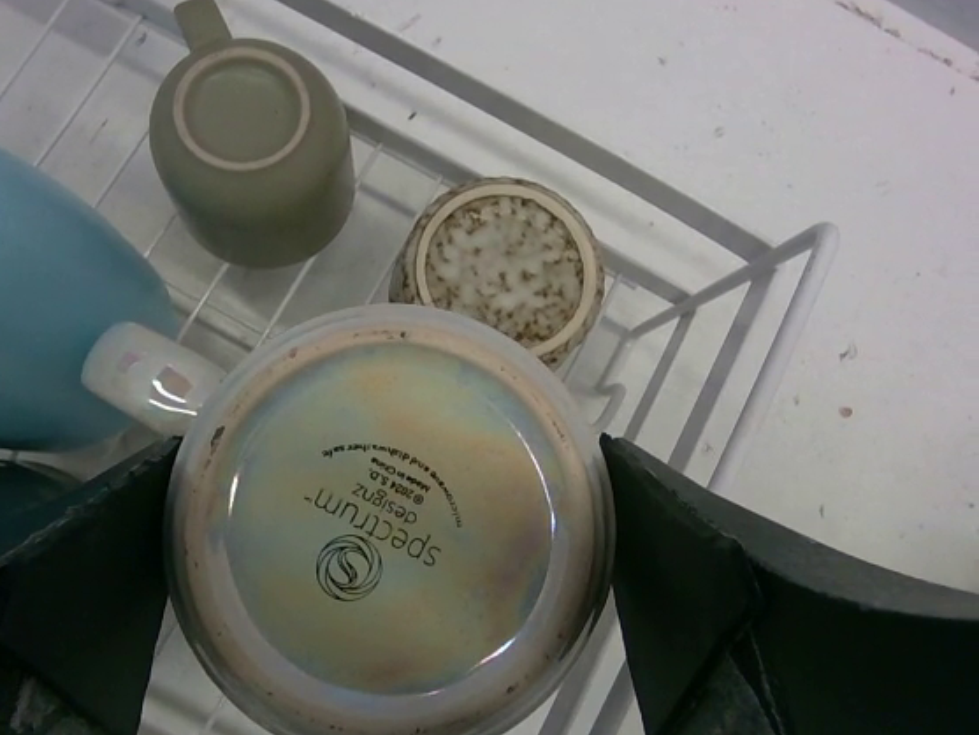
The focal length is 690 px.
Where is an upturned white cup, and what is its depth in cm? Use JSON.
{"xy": [391, 526], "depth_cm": 11.8}
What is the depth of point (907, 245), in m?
0.329
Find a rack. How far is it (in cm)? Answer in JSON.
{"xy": [733, 331], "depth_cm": 20.3}
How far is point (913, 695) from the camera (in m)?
0.047
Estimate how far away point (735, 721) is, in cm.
7.5
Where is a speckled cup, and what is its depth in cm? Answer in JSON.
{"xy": [501, 266], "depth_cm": 21.8}
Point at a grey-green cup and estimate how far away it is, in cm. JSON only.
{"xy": [250, 145], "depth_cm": 20.0}
